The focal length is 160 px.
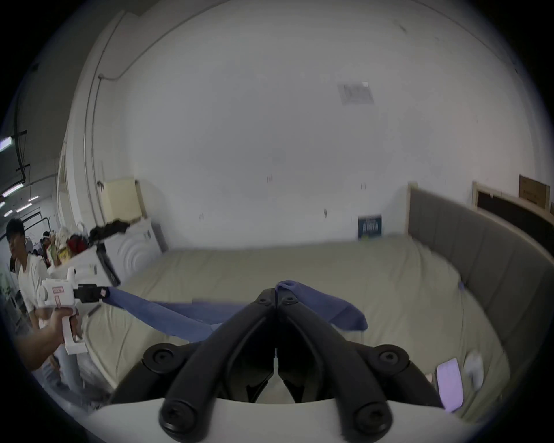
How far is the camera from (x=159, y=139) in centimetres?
113.4

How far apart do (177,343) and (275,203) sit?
0.962m

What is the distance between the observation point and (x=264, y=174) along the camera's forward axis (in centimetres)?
106.4

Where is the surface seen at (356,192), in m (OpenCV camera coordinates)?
(0.518, -0.192, 0.976)

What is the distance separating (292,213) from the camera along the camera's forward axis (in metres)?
1.110

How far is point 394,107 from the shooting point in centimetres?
72.4

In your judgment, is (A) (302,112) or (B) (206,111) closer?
(A) (302,112)

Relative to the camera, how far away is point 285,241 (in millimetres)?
1183

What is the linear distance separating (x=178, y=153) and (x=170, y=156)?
112 mm

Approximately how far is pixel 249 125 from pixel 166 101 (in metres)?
0.946

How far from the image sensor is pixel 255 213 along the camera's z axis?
116.3 centimetres

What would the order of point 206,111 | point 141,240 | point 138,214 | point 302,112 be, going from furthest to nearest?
point 138,214 → point 141,240 → point 206,111 → point 302,112

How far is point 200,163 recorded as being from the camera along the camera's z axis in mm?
1128

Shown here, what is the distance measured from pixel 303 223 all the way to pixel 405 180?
789 millimetres

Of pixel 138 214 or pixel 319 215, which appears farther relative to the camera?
pixel 138 214

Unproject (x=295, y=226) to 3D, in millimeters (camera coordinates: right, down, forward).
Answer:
(128, 32, 1133)

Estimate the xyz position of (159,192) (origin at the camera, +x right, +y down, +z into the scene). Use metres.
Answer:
(-1.139, -0.285, 1.305)

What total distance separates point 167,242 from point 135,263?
1.518 ft

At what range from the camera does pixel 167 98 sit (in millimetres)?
995

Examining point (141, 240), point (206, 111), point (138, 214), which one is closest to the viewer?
point (206, 111)

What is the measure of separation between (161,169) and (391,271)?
183.4cm

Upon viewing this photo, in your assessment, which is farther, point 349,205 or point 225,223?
point 225,223

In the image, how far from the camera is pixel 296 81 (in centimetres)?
81.7
